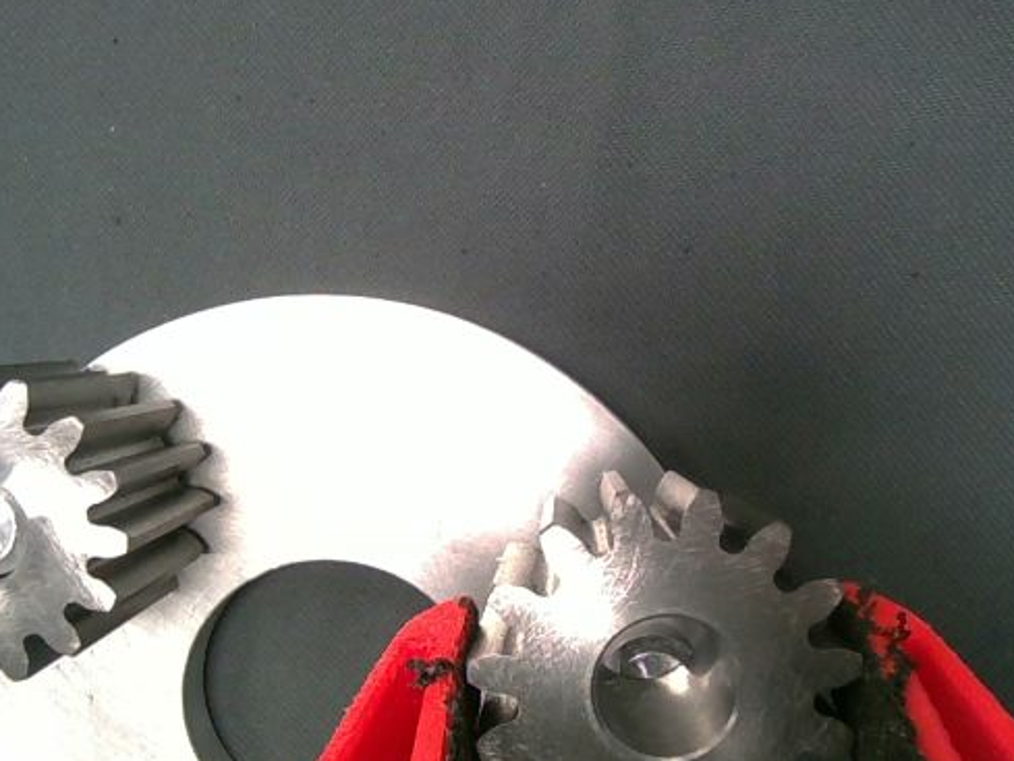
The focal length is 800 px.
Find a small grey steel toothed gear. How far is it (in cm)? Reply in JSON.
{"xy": [645, 664], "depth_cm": 9.3}
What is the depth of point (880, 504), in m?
0.139
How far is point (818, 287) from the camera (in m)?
0.135
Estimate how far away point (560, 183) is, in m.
0.132
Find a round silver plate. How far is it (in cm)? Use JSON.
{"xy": [386, 436], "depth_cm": 13.0}
